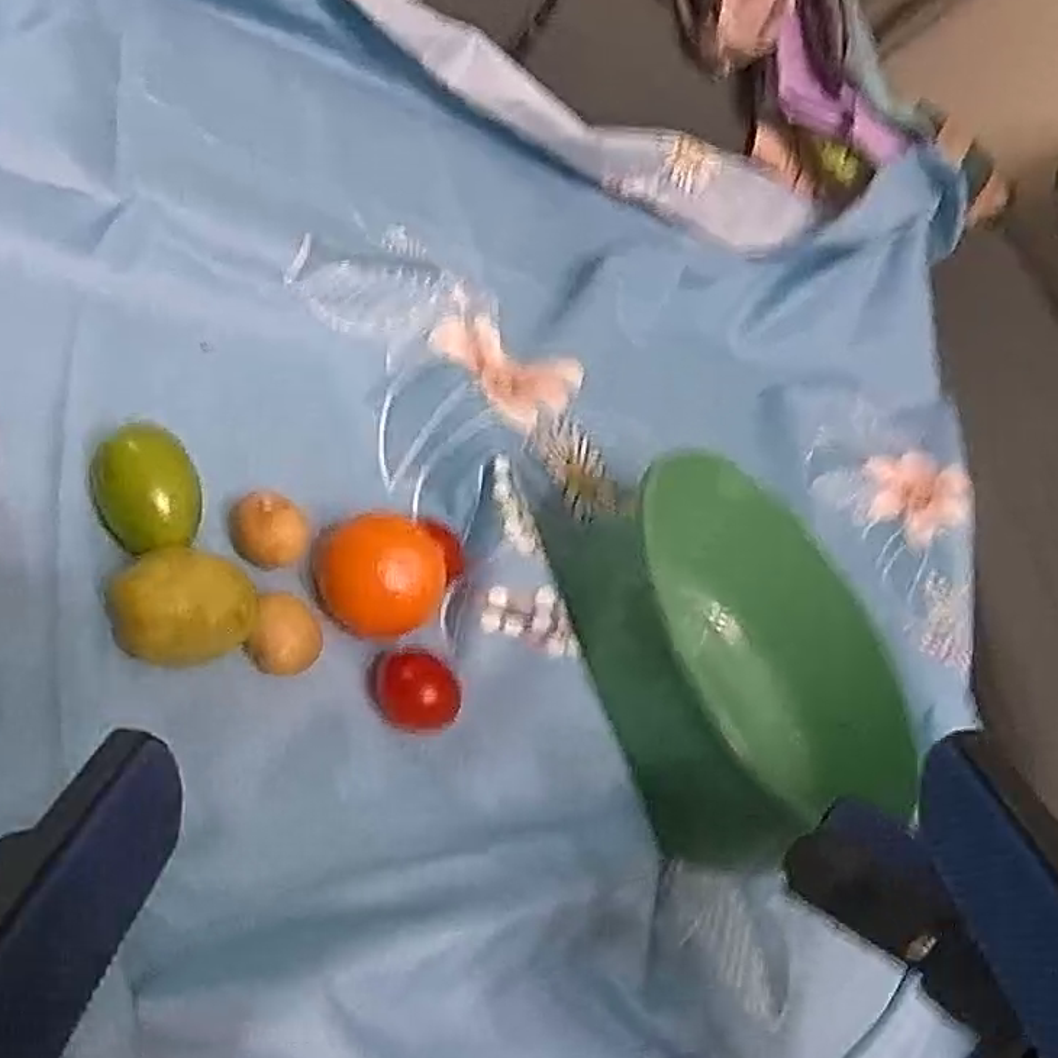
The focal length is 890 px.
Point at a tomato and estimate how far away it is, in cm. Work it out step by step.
Position in the image: (416, 692)
Endpoints: (371, 689), (460, 689)
Size in pixels = 460 − 371 = 89 px
Actual size ≈ 3.1 cm
Depth = focal length × actual size ÷ size in pixels = 890 × 3.1 ÷ 89 = 31.0 cm
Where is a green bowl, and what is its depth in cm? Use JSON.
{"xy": [747, 686], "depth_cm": 47.1}
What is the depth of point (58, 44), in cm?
30.7
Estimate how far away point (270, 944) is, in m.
0.199
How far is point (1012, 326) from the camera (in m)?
0.976
